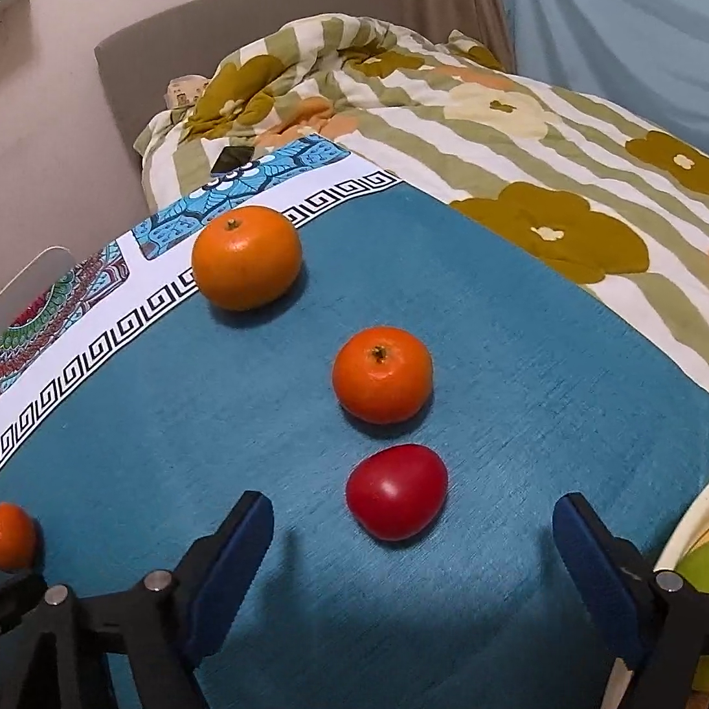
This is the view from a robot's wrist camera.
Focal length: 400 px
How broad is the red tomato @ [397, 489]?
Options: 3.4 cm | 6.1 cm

3.4 cm

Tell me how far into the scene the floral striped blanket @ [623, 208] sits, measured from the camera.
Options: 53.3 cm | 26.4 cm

53.3 cm

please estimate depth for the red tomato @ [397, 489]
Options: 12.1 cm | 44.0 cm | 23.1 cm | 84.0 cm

12.1 cm

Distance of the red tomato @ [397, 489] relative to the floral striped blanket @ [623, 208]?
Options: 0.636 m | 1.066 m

0.636 m

